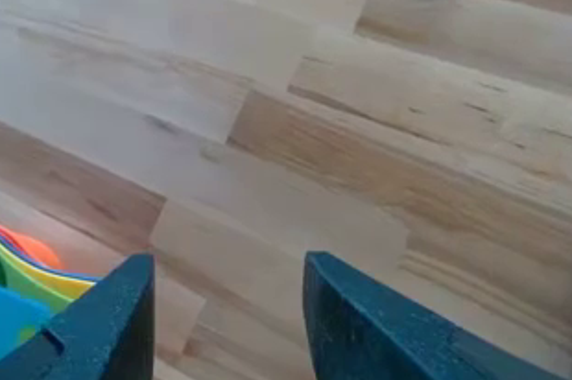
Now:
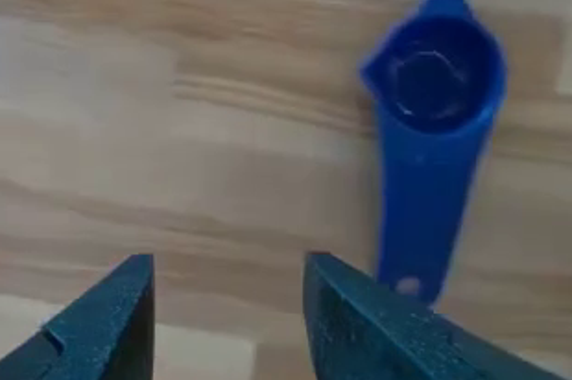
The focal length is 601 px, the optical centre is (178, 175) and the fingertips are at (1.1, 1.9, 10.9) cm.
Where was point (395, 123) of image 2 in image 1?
out of view
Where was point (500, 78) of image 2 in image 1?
out of view
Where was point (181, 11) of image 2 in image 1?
[423, 198]
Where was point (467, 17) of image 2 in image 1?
out of view
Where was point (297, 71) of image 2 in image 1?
[520, 276]
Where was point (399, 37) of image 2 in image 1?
out of view
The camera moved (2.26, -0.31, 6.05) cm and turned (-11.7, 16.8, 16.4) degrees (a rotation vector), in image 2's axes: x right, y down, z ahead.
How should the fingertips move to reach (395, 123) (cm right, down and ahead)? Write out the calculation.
In image 1: out of view, so can't triangulate
Depth ≈ 25.1 cm
Right of the camera = (x - centre x) × depth / focal length = (395 - 178) × 25.1 / 601 = 9.1 cm
Down from the camera = (y - centre y) × depth / focal length = (123 - 175) × 25.1 / 601 = -2.2 cm
From the fingertips = (right, down, depth) - fingertips = (9.1, -2.2, 25.1) - (1.1, 1.9, 10.9) = (8.0, -4.1, 14.2) cm
Between the fingers? no
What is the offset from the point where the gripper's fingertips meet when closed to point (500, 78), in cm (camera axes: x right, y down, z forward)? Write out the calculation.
In image 1: out of view, so can't triangulate
Depth ≈ 24.5 cm
Right of the camera ≈ 13.3 cm
Down from the camera ≈ -4.0 cm
From the fingertips = (right, down, depth) - fingertips = (13.3, -4.0, 24.5) - (1.1, 1.9, 10.9) = (12.2, -5.9, 13.6) cm
Between the fingers? no
